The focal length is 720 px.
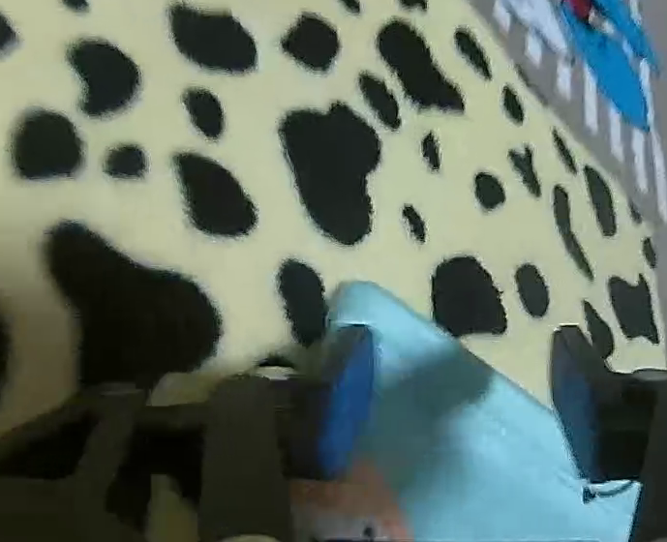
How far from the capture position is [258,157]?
18.3 centimetres

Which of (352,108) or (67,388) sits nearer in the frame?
(67,388)

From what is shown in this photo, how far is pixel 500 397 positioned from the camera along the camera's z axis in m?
0.190

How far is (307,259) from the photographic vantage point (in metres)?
0.181

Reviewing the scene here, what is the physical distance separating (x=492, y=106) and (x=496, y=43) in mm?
43

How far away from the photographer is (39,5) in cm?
15.4

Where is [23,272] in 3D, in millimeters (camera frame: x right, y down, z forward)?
(-61, 2, 131)

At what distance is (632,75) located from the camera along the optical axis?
42.0 centimetres

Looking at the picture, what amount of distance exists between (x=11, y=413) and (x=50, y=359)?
0.014 m

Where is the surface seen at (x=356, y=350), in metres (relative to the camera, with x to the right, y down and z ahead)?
(0.004, 0.015, 0.131)

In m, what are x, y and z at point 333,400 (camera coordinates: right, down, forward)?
(0.000, 0.019, 0.107)

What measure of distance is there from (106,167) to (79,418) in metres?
0.073

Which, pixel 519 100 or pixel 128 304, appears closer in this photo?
pixel 128 304

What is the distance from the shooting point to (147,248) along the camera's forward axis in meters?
0.153

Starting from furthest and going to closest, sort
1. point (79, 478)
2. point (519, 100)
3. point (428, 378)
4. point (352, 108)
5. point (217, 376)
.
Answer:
point (519, 100) > point (352, 108) > point (428, 378) > point (217, 376) > point (79, 478)

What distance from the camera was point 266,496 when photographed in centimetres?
7.6

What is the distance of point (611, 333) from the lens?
10.51 inches

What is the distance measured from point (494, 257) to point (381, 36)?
87 mm

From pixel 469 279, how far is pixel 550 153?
0.336 ft

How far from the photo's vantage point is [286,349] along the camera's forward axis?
16.5 cm

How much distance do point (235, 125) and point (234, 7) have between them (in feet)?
0.139

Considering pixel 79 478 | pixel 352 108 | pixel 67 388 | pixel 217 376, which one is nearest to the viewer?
pixel 79 478

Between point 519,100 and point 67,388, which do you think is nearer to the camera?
point 67,388
